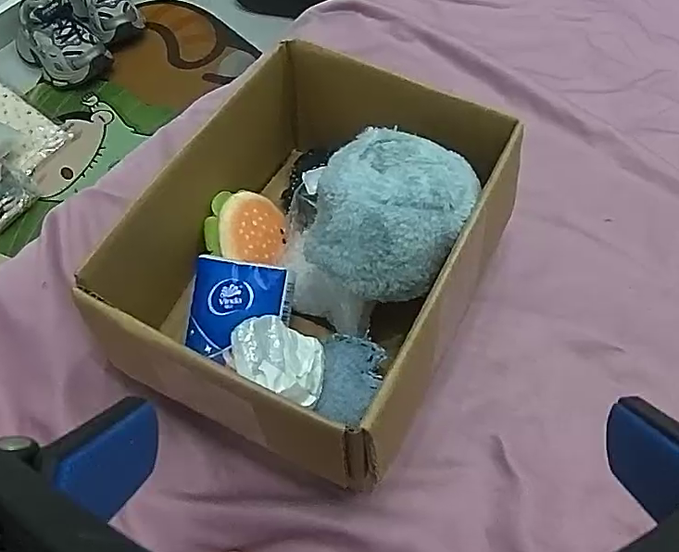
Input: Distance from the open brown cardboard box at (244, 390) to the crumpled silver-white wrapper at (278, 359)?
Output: The distance from the crumpled silver-white wrapper at (278, 359) to the open brown cardboard box at (244, 390) is 3.7 centimetres.
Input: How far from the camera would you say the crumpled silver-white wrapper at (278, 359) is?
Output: The camera sees the crumpled silver-white wrapper at (278, 359) at a depth of 30.3 centimetres.
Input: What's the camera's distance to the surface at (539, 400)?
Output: Relative to the camera, the surface at (539, 400) sits at a depth of 35.2 centimetres.
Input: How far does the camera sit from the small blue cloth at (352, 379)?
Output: Relative to the camera, the small blue cloth at (352, 379) sits at a depth of 32.7 centimetres.
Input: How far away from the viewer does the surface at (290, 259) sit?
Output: The range from the camera to the surface at (290, 259) is 37.1 centimetres.
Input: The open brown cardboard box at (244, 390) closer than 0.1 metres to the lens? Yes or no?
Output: No
